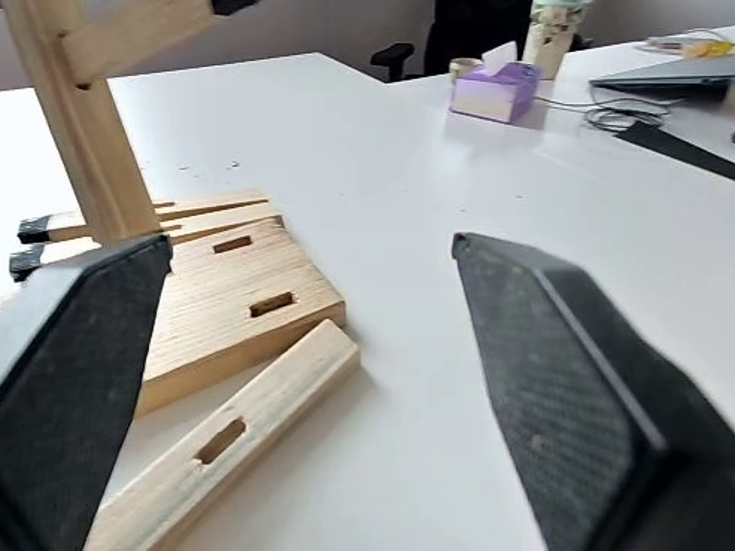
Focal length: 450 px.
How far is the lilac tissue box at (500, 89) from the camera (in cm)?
70.1
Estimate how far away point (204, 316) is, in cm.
32.0
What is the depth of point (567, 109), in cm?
73.9
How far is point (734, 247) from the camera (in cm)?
42.7
